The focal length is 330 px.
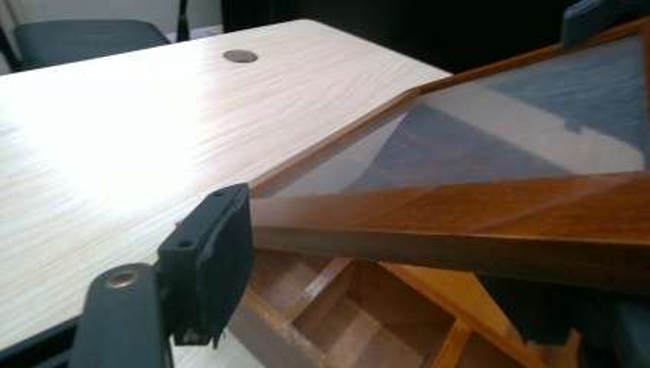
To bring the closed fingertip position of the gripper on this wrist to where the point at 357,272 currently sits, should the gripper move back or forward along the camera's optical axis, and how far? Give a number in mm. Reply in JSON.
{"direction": "forward", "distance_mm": 81}

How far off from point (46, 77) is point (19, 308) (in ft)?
0.965

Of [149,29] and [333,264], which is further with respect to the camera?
[149,29]

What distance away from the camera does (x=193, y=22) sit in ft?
5.817

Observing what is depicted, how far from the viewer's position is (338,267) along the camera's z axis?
17.1 centimetres

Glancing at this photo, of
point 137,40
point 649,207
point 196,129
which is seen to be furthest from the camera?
point 137,40

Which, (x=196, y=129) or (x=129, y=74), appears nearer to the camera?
(x=196, y=129)

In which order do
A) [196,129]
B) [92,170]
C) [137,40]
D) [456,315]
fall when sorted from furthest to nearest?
[137,40]
[196,129]
[92,170]
[456,315]

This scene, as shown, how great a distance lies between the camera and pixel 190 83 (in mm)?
400

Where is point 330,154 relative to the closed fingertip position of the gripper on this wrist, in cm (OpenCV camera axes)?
(-0.6, -3.0, 13.3)

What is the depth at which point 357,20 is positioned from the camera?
117.6 cm

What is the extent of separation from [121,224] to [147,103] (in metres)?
0.172

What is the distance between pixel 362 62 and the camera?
53.4 centimetres

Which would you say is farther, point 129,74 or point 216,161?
point 129,74

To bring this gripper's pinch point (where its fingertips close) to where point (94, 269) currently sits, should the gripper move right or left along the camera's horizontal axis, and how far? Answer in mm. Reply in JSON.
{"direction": "left", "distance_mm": 153}

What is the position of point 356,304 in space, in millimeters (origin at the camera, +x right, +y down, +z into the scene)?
(20, 76, 211)

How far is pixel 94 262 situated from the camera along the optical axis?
209 millimetres

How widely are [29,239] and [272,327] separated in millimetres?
185

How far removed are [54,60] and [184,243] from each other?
41.69 inches

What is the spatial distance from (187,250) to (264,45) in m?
0.523

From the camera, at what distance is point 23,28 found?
93.5 cm

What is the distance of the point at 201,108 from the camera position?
36.2cm

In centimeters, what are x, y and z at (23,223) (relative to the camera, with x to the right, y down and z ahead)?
(-20.3, 2.6, 22.3)

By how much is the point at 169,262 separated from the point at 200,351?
14.1 cm

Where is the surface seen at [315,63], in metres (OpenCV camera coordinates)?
(-0.015, -0.182, 0.502)

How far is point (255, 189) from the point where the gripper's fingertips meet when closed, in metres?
0.105

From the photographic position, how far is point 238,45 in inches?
20.18
